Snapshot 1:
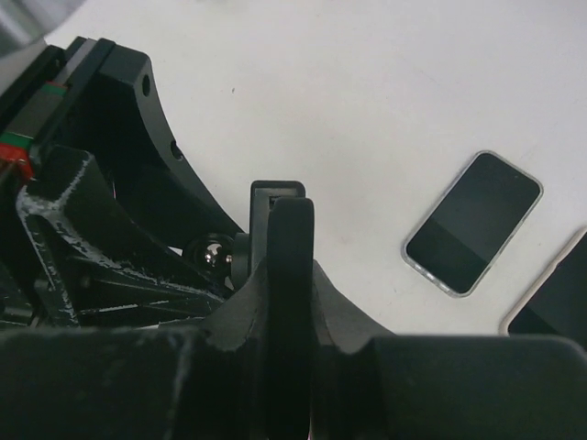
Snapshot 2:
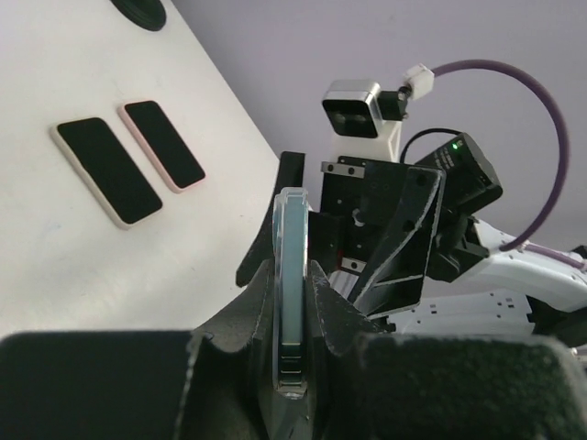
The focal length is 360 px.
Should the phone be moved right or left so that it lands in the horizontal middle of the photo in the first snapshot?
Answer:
left
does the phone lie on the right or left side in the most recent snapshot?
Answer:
left
